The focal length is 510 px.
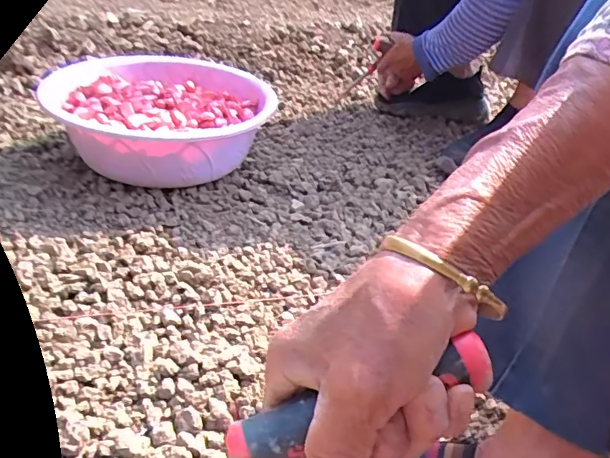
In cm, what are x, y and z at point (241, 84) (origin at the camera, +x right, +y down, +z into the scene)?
(-12.3, -27.9, 99.4)

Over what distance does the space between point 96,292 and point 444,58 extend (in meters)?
0.754

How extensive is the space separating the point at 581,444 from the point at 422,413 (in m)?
0.239

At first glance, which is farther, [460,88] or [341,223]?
[460,88]

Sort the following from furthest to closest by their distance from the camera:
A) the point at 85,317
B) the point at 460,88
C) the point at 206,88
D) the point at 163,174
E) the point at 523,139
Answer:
the point at 460,88, the point at 206,88, the point at 163,174, the point at 85,317, the point at 523,139

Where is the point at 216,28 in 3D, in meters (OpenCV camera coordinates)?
(-0.260, -0.590, 1.507)

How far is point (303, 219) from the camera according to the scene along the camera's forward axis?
815 mm

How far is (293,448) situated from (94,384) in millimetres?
369

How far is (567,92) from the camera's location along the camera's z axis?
0.761 feet

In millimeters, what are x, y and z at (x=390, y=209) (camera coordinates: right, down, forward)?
(144, -33, 865)

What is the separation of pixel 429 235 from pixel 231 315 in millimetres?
439

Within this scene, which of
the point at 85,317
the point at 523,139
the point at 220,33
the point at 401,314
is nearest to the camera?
the point at 401,314

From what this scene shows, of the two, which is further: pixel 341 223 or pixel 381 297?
pixel 341 223

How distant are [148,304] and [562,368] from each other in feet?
1.455

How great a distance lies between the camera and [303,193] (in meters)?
0.877

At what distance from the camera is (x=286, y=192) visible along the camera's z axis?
878 mm

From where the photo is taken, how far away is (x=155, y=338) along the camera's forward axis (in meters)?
0.566

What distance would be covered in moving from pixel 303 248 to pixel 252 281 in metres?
0.107

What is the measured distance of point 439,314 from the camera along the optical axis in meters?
0.198

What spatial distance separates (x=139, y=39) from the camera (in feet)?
4.635

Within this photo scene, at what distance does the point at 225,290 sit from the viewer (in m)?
0.641

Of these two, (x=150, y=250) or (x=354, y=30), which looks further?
(x=354, y=30)

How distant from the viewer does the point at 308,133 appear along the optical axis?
1124 millimetres
